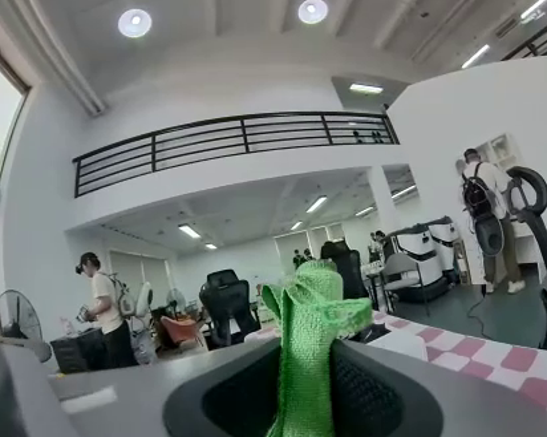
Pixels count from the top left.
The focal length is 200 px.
how far away is the green cloth located at x=308, y=352 from pixel x=317, y=65
approximately 5.34 m

I'd like the distance from the camera to pixel x=317, y=65.
approximately 3.97 m

What is the distance between the camera and pixel x=263, y=267?
approximately 5.85 m

So how far is pixel x=436, y=282 from pixel x=254, y=396?
approximately 3.03 m

Nearer to camera: the green cloth located at x=308, y=352, or pixel x=311, y=153?
the green cloth located at x=308, y=352

How far off is pixel x=436, y=282 from whoever took this picture?
approximately 2.04 m

Give the depth of pixel x=242, y=316 relative to the camera.
approximately 1.99 m

